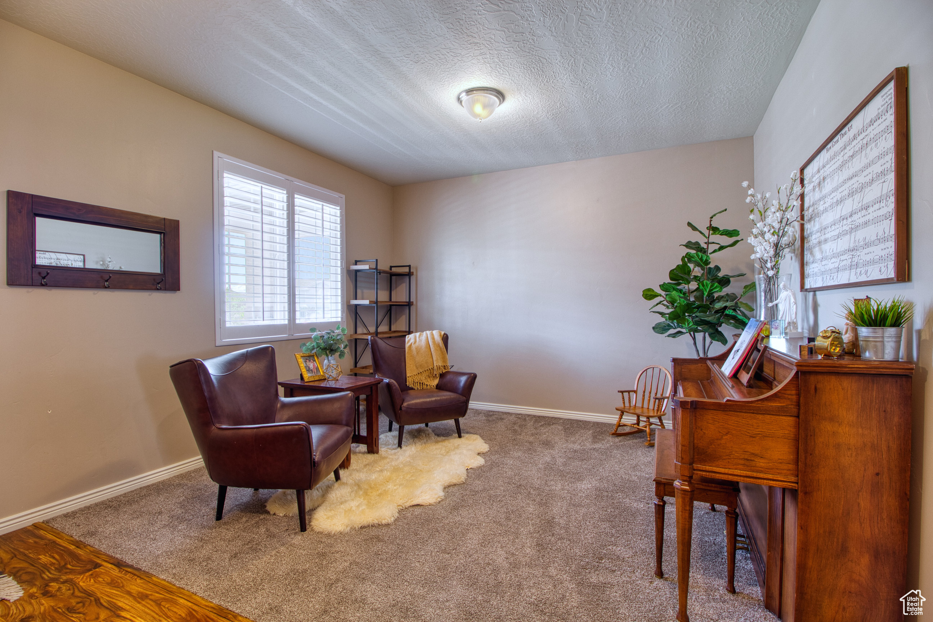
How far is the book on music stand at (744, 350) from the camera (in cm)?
215.4
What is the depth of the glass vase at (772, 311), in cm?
242.6
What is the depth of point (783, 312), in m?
2.133
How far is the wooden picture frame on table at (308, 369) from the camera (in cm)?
356.2
